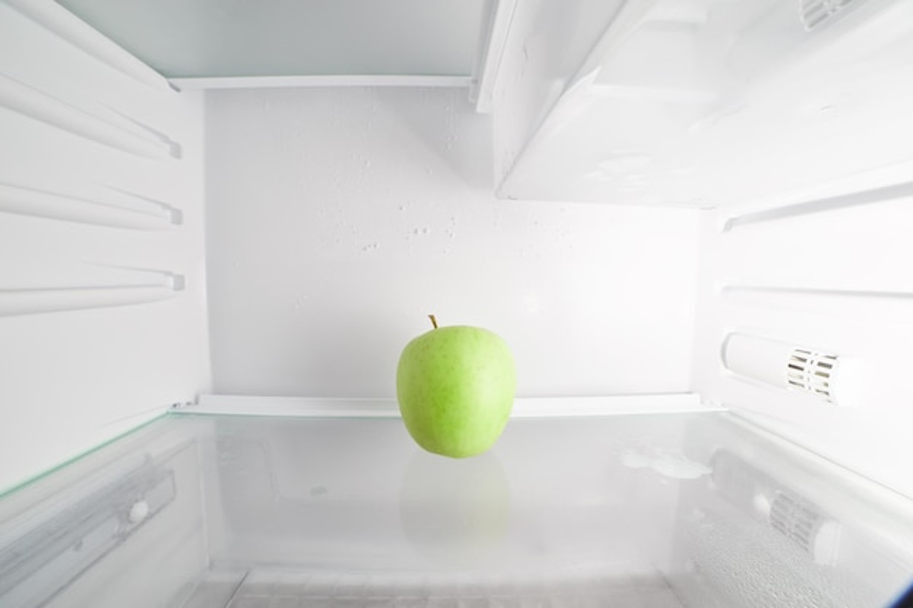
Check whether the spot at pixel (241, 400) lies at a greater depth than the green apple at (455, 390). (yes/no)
Yes.
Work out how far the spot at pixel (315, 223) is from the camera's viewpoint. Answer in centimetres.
I'd say 39.4 cm.
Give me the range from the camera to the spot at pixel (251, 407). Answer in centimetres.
I'd estimate 38.0 cm.
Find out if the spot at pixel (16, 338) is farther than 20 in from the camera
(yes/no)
No.
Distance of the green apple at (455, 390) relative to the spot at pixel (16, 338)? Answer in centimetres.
Around 24.8 cm.
